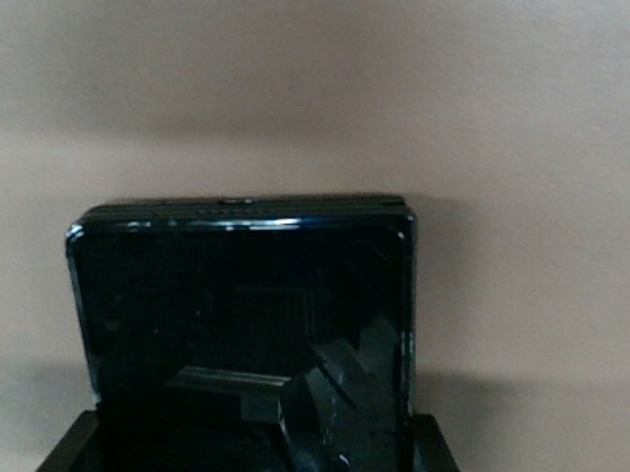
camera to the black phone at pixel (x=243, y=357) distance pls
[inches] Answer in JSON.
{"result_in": 4.9}
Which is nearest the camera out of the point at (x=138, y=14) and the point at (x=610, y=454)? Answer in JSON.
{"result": "point at (x=138, y=14)"}
